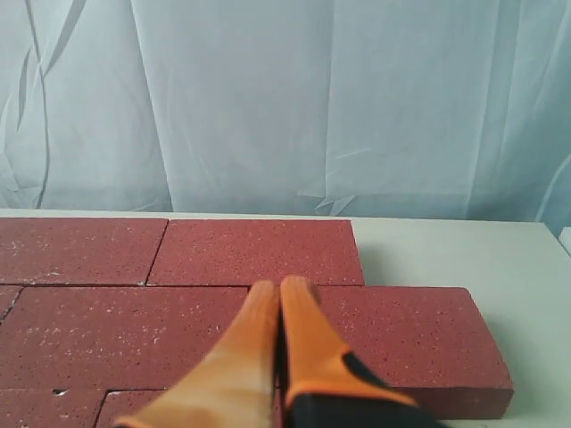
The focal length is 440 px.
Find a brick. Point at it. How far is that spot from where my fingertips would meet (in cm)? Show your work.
Where the fingertips would meet: pixel (282, 311), depth ~ 12.0 cm
Brick: pixel (202, 251), depth ~ 52.6 cm
Forward = object depth - fingertip depth = 52.6 - 12.0 = 40.6 cm
Right of the fingertips ~ -9.7 cm
Down from the fingertips ~ 3.7 cm
Total distance = sqrt(forward**2 + right**2 + down**2) = sqrt(40.6**2 + (-9.7)**2 + 3.7**2) = 41.9 cm
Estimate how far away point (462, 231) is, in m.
0.642
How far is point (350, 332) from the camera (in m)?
0.431
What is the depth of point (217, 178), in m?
0.695
